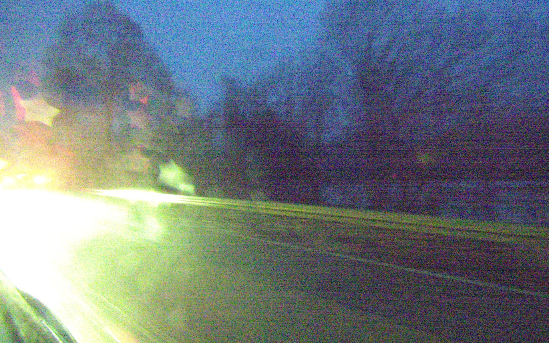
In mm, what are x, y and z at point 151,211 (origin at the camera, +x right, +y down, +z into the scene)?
(-5187, 1752, 12435)

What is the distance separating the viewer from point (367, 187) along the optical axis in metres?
28.5

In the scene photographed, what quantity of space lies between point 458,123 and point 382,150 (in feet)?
26.0

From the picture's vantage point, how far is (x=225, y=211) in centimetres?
1008

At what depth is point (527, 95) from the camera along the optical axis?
22.6m

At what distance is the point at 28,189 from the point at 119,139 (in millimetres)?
8065

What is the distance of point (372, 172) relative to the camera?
1096 inches

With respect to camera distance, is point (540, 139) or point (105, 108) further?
point (105, 108)

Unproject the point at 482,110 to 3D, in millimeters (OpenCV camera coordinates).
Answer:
(17847, -4884, 24020)

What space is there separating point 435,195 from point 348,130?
10023mm

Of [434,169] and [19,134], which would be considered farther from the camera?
[19,134]

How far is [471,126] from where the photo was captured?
79.8 feet

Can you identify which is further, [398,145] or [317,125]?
[317,125]

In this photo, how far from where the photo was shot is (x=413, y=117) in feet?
87.7

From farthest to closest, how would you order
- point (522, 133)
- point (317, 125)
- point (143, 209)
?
1. point (317, 125)
2. point (522, 133)
3. point (143, 209)

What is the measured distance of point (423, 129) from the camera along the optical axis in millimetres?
27075

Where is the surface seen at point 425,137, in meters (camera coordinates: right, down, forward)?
(13.62, -2.79, 24.94)

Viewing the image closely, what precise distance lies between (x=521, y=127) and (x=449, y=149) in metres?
4.70

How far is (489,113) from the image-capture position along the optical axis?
20.4 metres

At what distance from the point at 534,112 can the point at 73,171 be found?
160 feet

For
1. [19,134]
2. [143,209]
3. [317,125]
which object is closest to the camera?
[143,209]

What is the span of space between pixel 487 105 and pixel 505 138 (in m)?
4.17

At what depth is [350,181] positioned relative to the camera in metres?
25.8
